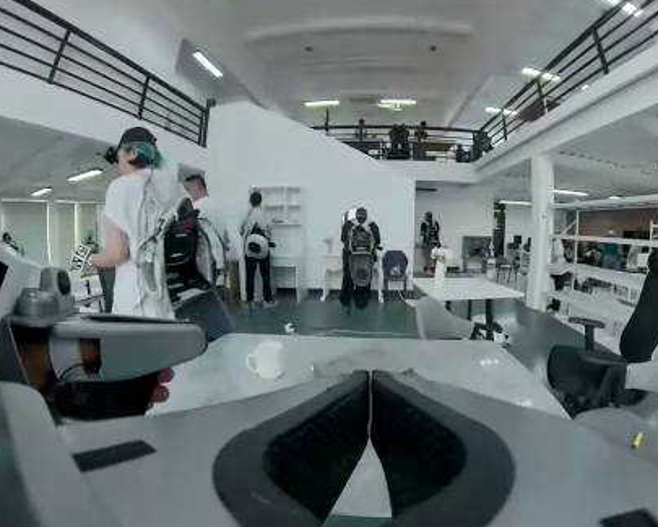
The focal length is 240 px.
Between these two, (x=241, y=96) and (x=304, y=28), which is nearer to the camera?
(x=304, y=28)

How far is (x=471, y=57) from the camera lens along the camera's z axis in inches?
174.69

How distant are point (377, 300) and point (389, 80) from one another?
709.7cm

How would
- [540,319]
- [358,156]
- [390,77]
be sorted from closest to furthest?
1. [540,319]
2. [358,156]
3. [390,77]

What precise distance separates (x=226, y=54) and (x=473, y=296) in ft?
23.785

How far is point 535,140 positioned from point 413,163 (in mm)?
2903

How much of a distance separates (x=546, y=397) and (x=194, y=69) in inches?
333.13

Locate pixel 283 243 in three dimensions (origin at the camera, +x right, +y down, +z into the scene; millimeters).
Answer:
(-801, -351, 4308)

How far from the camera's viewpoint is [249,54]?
5.461 metres

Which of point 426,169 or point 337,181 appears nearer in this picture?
point 337,181

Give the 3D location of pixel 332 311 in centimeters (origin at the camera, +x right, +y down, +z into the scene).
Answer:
(3.9, 69.9, 355.7)

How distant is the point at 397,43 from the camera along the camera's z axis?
4915mm

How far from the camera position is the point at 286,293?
4472 millimetres

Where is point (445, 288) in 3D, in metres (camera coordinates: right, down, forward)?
(0.856, 0.194, 1.669)

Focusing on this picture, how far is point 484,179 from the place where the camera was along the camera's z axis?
16.058ft

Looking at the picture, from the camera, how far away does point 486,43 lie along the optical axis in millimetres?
3653

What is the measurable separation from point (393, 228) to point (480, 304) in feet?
6.318

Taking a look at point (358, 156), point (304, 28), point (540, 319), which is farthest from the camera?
point (304, 28)

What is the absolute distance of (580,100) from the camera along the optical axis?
1.490 meters

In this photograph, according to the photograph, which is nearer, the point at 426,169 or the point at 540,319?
the point at 540,319

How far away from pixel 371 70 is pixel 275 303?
717.8 cm

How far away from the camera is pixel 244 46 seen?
517.6 cm

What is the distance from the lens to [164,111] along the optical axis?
12.732 ft
